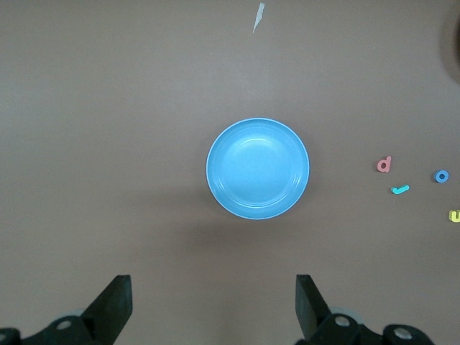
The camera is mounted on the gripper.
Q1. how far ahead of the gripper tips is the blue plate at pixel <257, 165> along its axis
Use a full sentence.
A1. The axial distance from the jaws to the blue plate at pixel <257, 165> is 394 mm.

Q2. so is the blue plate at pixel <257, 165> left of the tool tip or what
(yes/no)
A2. no

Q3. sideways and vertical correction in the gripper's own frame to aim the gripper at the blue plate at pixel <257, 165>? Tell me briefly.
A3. Go 60 mm right and 48 mm up.

